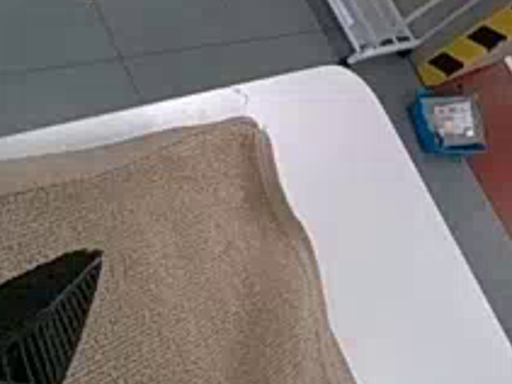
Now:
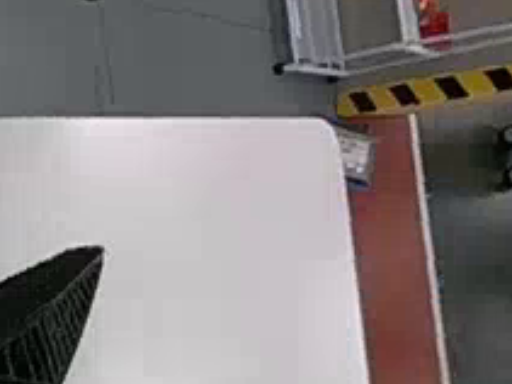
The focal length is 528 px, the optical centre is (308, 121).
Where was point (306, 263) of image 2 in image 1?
[368, 251]
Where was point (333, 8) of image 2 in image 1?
out of view
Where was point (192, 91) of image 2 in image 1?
hidden
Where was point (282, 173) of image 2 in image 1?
[287, 145]
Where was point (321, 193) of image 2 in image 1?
[360, 154]
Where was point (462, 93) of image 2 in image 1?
out of view
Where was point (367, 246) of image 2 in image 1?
out of view
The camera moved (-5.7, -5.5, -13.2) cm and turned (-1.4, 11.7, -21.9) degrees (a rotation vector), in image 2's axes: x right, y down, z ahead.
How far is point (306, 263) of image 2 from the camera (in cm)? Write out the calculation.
Same point in image 1: (368, 251)
Lens distortion: small
With the camera's turn undone = (368, 251) rotated by (1.4, -11.7, 21.9) degrees = (212, 231)
Parallax in x = 212 − 306 = -94 px
Pixels from centre = 212 − 308 = -96 px
Depth = (focal length × move right − pixels from centre × move ahead) / parallax = (528 × (-5.7) − (-96) × (-13.2)) / (-94) = (-3009.6 − 1267.2) / (-94) = -4276.8 / (-94) = 45.5 cm
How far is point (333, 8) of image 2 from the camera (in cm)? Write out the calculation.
Same point in image 1: out of view, so can't triangulate
Depth by eye ≈ 219.0 cm
